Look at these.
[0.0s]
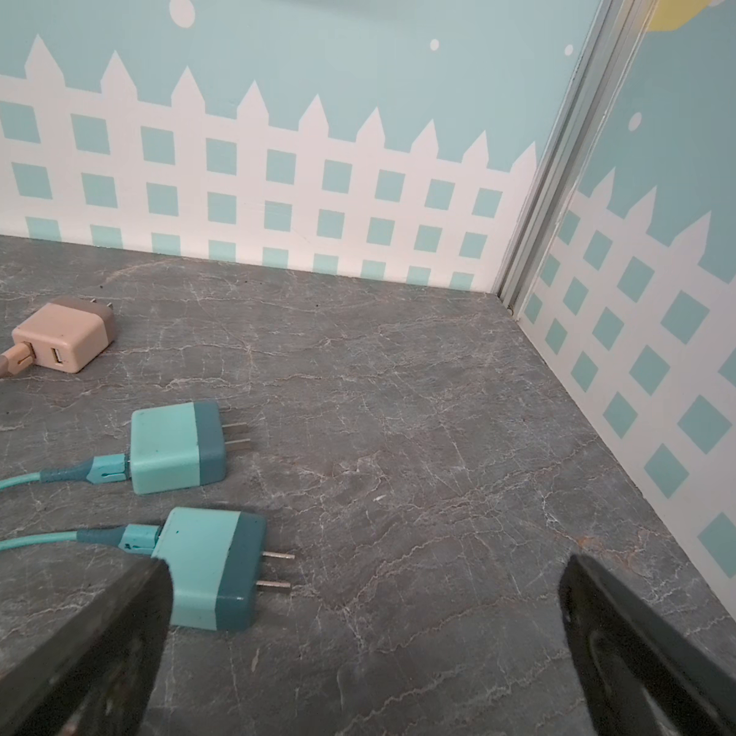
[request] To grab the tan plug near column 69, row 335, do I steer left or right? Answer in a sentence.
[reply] To bring the tool in line with the tan plug near column 69, row 335, nudge it left.
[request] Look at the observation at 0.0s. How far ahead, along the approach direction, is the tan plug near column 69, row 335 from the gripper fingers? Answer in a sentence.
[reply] Measured along the approach axis, the fingertips are short of the tan plug near column 69, row 335 by 183mm.
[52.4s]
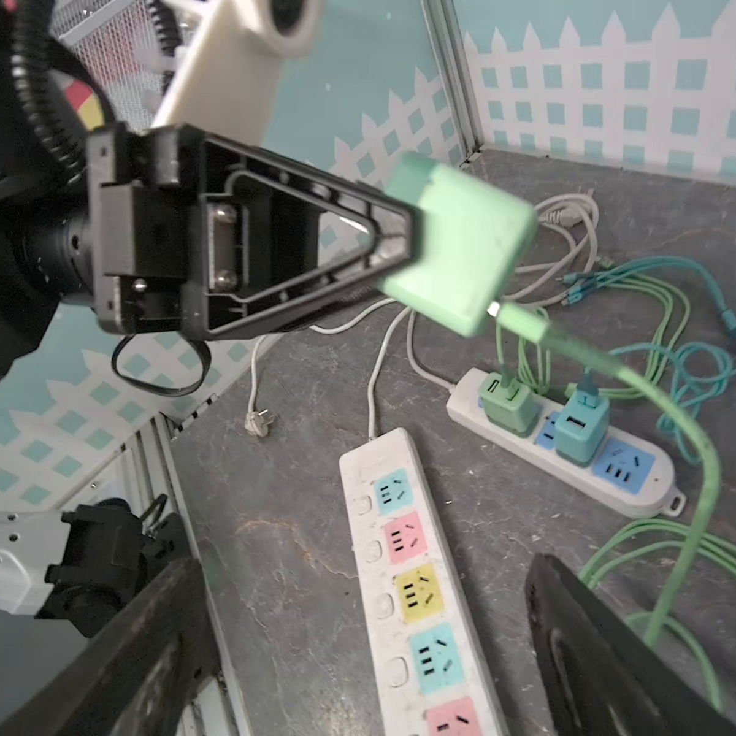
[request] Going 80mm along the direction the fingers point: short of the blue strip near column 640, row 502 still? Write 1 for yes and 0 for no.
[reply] 1
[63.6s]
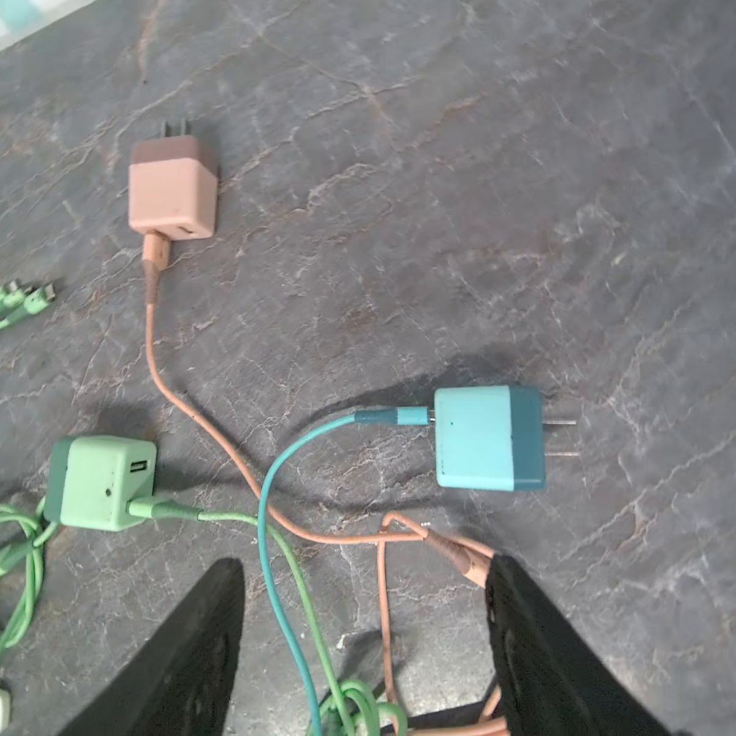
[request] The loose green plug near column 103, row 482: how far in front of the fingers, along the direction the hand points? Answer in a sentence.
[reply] The approach depth from the fingertips to the loose green plug near column 103, row 482 is about 96mm.
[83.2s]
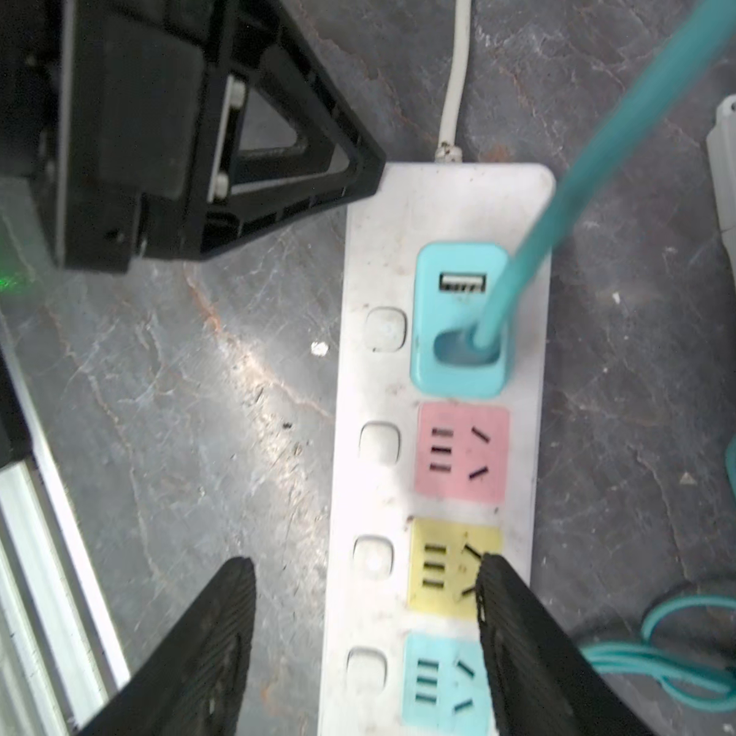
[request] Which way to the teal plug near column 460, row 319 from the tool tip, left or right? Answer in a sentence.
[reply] Horizontally, the teal plug near column 460, row 319 is offset from the gripper to the right.
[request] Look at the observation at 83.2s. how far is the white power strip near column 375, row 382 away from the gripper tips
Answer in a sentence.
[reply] From the end effector fingertips to the white power strip near column 375, row 382 it is 77mm.
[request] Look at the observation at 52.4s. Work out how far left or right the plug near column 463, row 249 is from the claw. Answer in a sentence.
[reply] I need to move sideways to line up with the plug near column 463, row 249, and the move is 30mm to the right.
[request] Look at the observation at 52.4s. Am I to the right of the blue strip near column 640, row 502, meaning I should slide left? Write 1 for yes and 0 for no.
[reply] 0
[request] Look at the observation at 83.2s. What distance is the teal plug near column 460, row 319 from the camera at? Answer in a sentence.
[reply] The camera sees the teal plug near column 460, row 319 at a depth of 111mm.
